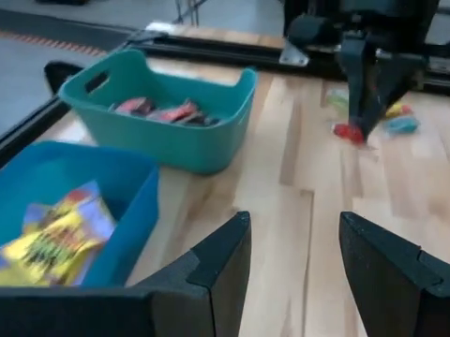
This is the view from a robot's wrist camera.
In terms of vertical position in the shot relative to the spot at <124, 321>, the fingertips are further up.
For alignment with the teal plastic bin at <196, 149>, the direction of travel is left.
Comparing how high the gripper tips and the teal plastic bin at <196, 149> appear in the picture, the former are lower.
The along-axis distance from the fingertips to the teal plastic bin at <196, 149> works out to 8.3 inches.
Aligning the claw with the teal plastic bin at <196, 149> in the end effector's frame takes 3.4 inches to the left and 1.2 inches down.
